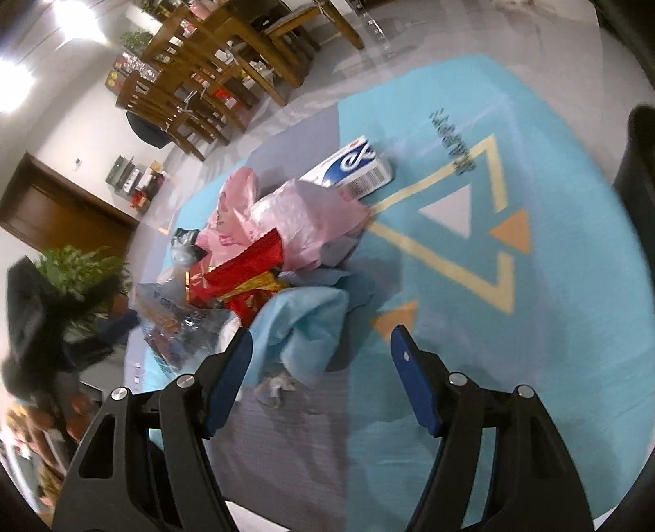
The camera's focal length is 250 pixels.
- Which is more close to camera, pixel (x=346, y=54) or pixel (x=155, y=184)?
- pixel (x=346, y=54)
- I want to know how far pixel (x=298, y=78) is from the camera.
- 1252 mm
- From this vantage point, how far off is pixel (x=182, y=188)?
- 1767 mm
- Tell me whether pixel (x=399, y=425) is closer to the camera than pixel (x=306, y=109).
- yes
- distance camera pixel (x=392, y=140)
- 224 mm
